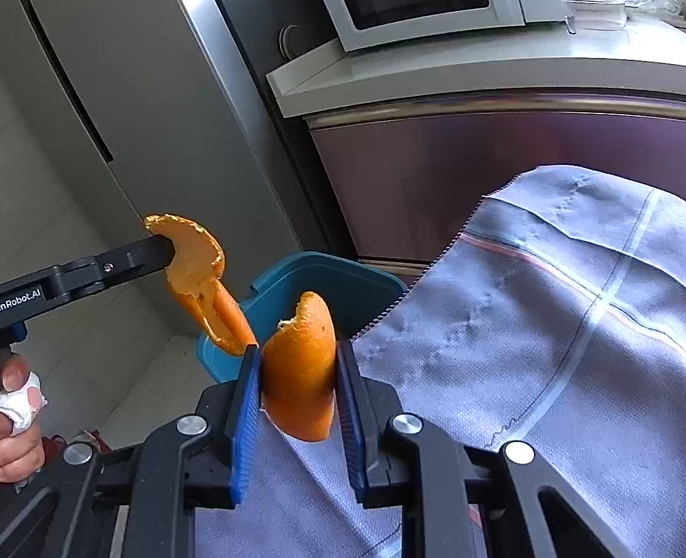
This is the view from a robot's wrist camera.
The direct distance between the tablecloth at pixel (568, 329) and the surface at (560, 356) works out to 0.017 m.
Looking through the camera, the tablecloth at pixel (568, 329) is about 0.196 m away.
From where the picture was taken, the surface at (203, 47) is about 0.462 m away.
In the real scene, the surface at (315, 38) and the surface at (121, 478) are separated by 0.809 m, point to point.
